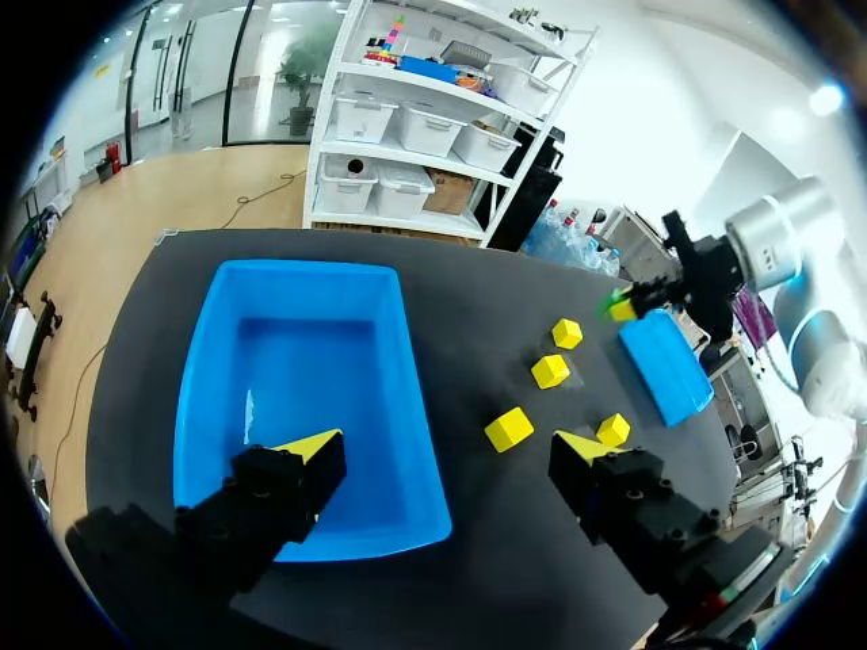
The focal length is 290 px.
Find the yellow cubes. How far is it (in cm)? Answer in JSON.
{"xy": [511, 428], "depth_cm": 24.8}
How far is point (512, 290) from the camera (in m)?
0.43
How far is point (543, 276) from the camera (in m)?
0.51
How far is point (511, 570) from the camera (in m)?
0.18
